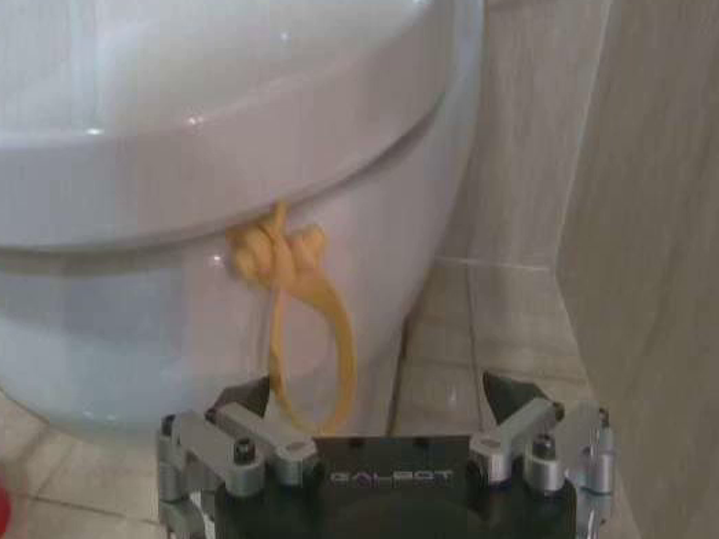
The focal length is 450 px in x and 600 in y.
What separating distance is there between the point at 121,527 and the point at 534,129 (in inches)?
31.45

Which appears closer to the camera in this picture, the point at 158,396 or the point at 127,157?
the point at 127,157

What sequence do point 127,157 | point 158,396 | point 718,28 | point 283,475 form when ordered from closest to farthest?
1. point 283,475
2. point 127,157
3. point 158,396
4. point 718,28

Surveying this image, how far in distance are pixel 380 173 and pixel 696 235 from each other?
46.5 cm

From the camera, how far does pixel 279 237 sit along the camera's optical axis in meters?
0.19

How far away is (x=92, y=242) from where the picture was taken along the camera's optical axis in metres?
0.16

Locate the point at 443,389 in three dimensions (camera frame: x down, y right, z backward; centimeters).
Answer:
(14.2, 13.3, -71.0)

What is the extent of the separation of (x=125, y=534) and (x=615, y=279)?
73.0cm

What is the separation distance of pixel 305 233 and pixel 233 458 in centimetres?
9.4

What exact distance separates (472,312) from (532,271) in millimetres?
175

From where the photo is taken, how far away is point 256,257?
7.41 inches

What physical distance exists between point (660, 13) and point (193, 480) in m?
0.73

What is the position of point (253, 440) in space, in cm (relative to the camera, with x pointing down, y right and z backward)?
(3.8, -3.2, -13.5)

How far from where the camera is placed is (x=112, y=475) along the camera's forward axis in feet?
1.92

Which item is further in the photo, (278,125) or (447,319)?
(447,319)

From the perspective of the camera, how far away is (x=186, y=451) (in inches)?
5.41

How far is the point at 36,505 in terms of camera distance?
554 millimetres

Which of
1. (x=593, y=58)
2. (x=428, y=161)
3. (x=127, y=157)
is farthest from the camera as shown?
(x=593, y=58)

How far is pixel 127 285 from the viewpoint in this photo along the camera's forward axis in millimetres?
178

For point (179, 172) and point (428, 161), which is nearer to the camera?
point (179, 172)

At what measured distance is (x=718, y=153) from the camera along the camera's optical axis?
0.48 metres

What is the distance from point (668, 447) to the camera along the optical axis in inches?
20.95

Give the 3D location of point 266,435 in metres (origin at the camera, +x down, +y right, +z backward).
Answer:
(0.037, -0.028, -0.136)
